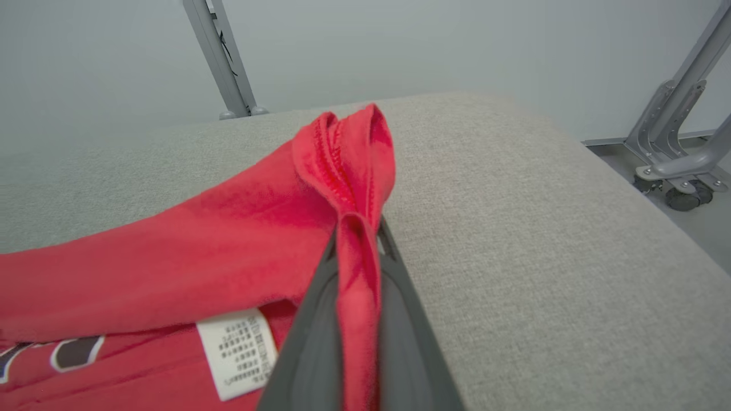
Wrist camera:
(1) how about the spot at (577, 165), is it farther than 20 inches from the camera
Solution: No.
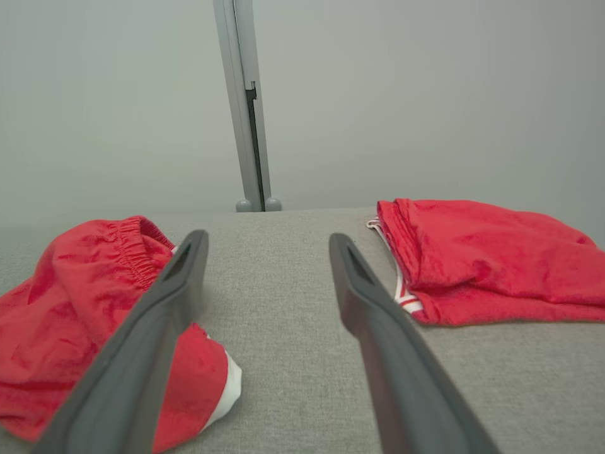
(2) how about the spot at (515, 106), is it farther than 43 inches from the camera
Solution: No.
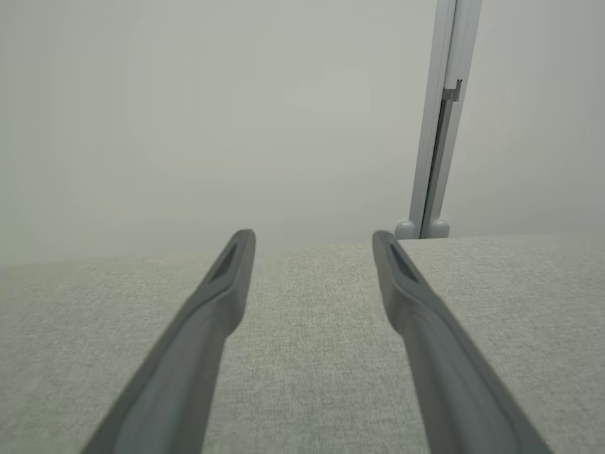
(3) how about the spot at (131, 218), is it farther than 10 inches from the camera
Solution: Yes.
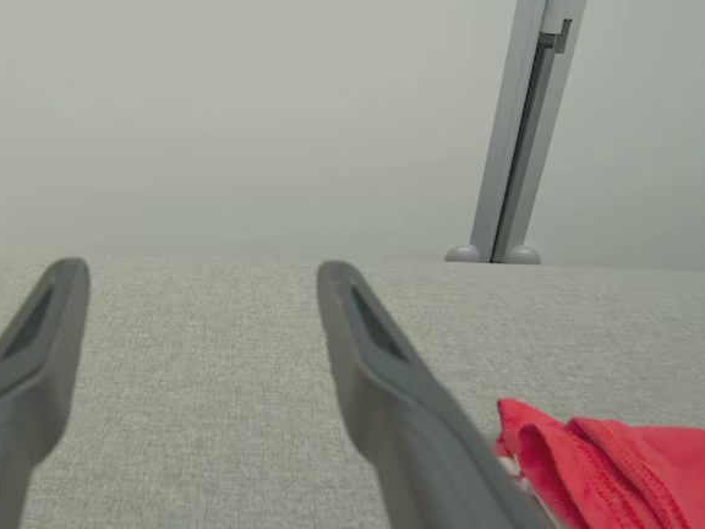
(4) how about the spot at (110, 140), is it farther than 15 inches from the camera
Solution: Yes.
